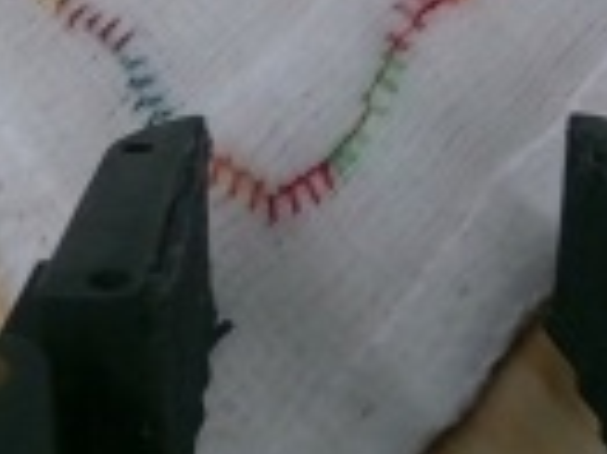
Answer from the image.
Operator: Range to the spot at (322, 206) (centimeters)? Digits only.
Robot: 10.7
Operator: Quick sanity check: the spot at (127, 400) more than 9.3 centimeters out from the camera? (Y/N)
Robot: N
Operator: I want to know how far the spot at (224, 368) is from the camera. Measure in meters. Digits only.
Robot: 0.105
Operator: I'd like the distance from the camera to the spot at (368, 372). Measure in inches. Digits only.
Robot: 4.3
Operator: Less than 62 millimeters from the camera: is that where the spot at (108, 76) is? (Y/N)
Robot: N
